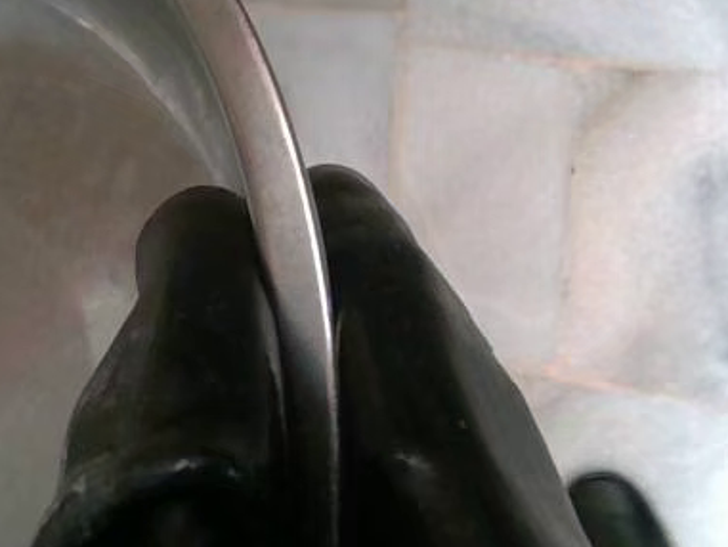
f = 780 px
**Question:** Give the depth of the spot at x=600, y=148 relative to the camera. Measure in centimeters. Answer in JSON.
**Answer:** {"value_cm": 62.6}

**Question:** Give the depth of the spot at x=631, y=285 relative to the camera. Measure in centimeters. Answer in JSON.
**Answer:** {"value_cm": 61.4}

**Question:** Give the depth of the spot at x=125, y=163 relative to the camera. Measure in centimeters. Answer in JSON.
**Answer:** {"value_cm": 11.9}

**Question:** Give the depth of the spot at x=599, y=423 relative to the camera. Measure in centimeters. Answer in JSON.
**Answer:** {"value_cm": 61.4}

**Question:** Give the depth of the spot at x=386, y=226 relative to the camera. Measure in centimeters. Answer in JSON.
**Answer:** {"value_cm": 7.7}

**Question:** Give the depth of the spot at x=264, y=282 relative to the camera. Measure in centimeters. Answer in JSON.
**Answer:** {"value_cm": 7.0}

